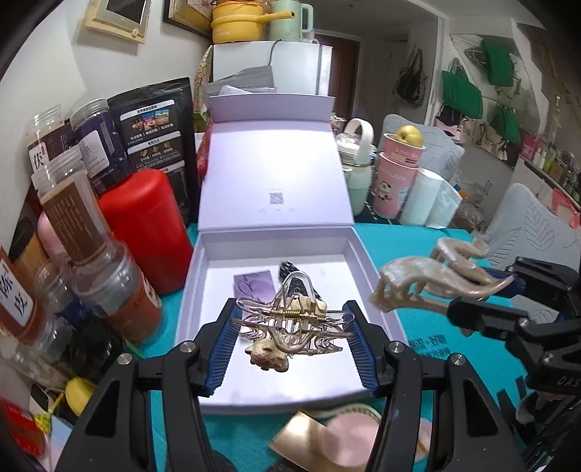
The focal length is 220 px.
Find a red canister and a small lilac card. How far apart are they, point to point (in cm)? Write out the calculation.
Red canister: at (140, 210), depth ≈ 20.0 cm
Small lilac card: at (255, 285), depth ≈ 27.9 cm
Offset across the image ≈ 14.7 cm
Depth offset = 27.9 − 20.0 = 7.9 cm
Straight-line distance = √(offset across the image² + depth offset²) = √(14.7² + 7.9²) = 16.7 cm
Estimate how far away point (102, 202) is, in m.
0.185
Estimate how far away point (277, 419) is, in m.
0.174
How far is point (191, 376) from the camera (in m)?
0.064
